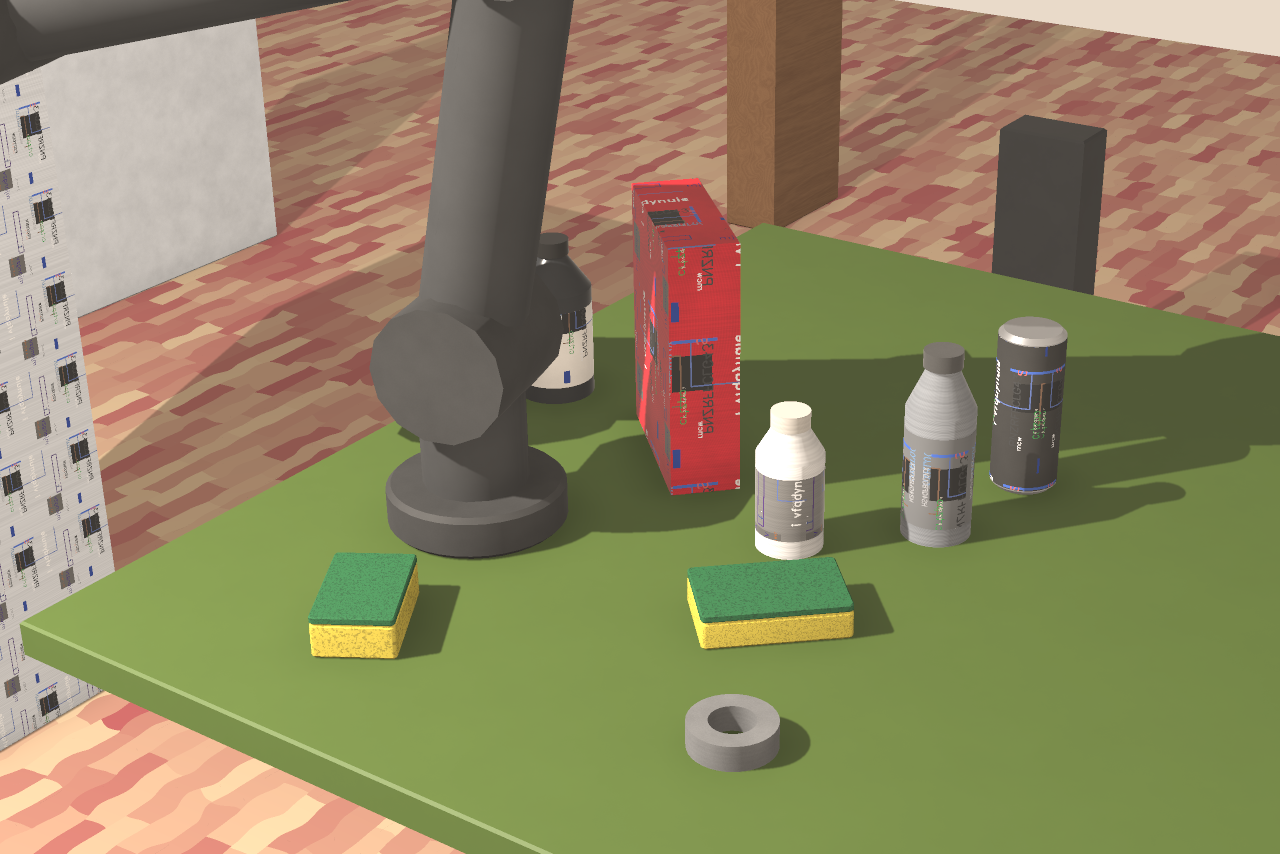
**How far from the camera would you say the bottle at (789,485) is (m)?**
1.53

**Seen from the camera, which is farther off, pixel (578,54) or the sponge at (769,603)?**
pixel (578,54)

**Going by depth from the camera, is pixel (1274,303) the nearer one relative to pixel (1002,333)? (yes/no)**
no

